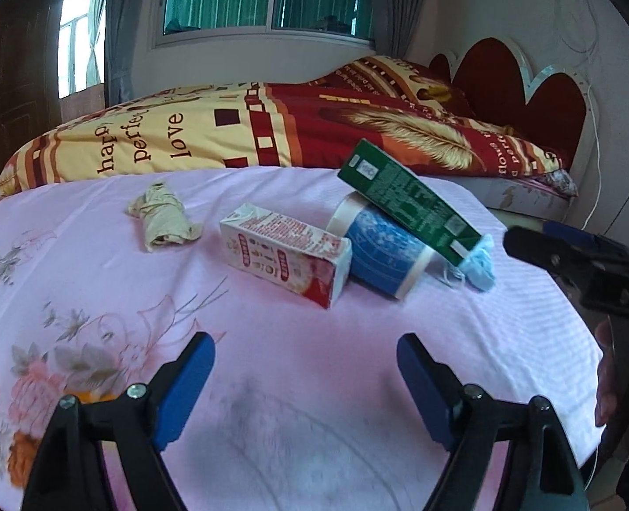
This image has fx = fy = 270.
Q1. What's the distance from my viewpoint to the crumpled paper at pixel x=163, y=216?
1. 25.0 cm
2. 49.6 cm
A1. 1

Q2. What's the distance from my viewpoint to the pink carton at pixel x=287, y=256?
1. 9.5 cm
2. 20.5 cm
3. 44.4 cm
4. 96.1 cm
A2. 2

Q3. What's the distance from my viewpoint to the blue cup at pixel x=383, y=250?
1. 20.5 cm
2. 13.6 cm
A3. 1

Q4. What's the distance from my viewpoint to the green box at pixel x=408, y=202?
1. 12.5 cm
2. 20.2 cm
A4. 2

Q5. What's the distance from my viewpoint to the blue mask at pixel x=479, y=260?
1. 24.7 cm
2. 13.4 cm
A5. 1

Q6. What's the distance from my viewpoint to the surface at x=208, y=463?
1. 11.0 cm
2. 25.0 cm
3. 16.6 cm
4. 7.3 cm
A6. 1

